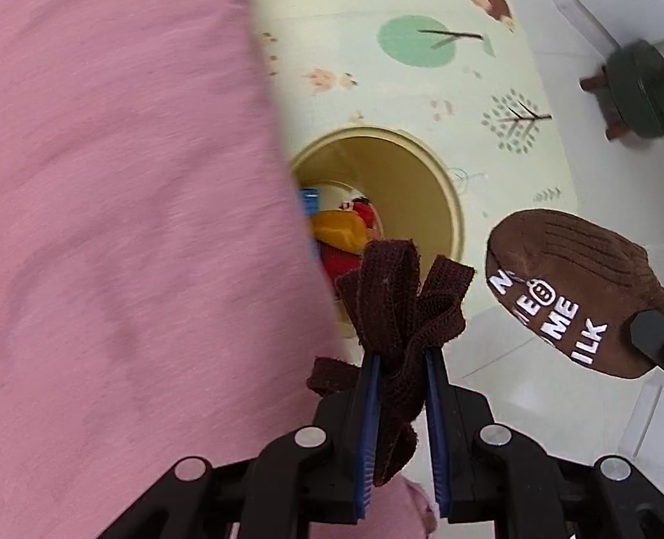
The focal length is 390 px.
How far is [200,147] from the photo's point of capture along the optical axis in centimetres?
22.2

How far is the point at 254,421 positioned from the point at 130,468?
0.09 m

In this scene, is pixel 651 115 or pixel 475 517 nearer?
pixel 475 517

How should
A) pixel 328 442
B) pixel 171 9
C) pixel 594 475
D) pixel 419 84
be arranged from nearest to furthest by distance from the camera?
pixel 594 475 → pixel 328 442 → pixel 171 9 → pixel 419 84

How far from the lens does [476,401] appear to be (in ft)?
0.29

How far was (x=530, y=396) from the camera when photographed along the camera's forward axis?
93.6cm

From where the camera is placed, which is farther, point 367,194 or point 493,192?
point 493,192

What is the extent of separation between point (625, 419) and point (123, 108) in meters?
1.63

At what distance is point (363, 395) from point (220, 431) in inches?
6.30

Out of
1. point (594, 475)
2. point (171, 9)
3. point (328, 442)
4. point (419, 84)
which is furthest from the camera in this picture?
point (419, 84)

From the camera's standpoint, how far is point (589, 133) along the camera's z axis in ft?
3.25

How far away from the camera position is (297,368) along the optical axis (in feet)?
0.77

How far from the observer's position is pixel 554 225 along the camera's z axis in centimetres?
15.1

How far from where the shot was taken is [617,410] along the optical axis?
41.65 inches

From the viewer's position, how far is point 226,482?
0.07m

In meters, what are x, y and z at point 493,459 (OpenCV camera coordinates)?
(0.031, 0.039, 0.068)

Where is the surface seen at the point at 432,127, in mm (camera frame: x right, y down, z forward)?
(222, -328, 836)

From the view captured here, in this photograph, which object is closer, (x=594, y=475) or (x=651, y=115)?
(x=594, y=475)

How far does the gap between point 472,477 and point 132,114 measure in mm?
250

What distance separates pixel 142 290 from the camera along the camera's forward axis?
21.2 centimetres

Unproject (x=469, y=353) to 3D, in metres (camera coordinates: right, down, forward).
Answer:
(0.323, 0.202, 0.877)

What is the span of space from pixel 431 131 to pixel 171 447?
82.3cm

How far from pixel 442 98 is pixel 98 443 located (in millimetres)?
917
